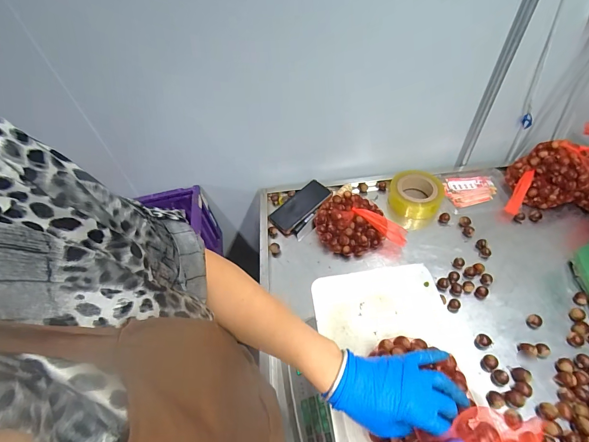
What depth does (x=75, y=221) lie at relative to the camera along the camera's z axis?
0.677 ft

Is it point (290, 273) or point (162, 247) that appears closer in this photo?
point (162, 247)

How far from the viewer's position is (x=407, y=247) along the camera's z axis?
69.8cm

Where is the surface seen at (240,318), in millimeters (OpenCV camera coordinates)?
(-63, 113, 370)

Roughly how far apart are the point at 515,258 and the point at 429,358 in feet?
1.32

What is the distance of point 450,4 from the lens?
0.56 m

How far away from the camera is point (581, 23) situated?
0.58 m

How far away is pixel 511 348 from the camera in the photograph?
55.1 centimetres

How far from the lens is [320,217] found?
0.72m

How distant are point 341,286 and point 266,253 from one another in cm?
22.1

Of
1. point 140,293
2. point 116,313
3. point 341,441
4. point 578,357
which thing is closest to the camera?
point 116,313

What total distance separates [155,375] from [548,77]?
90.0cm

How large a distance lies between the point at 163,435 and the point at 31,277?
0.12 meters

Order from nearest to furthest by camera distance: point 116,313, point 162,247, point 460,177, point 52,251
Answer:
point 52,251 < point 116,313 < point 162,247 < point 460,177

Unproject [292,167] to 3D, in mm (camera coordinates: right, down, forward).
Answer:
(-5, -142, 814)

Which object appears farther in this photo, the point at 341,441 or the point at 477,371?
the point at 477,371

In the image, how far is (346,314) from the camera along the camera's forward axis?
522mm

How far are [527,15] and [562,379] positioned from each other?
0.65 m

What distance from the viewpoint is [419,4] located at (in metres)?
0.52

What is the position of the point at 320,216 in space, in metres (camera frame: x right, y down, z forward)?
(0.061, -0.012, 0.724)

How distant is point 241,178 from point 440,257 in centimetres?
51.3

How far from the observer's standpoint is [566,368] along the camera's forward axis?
1.681 feet
